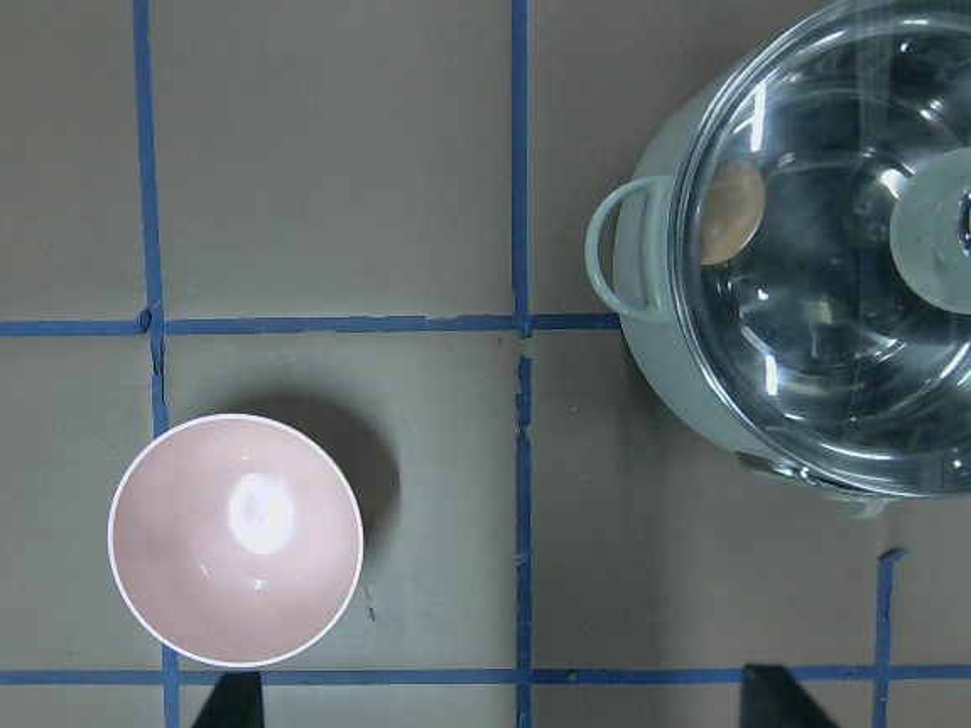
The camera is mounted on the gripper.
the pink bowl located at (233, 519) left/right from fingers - 14.7 cm to the left
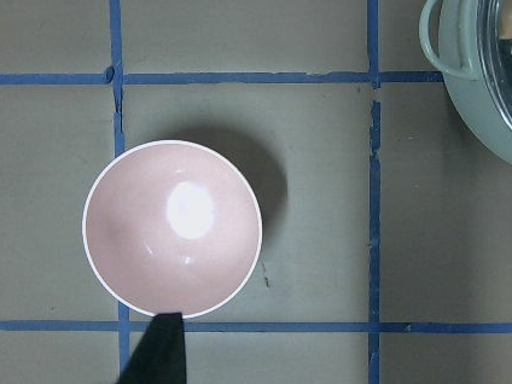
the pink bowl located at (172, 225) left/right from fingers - 14.2 cm to the left
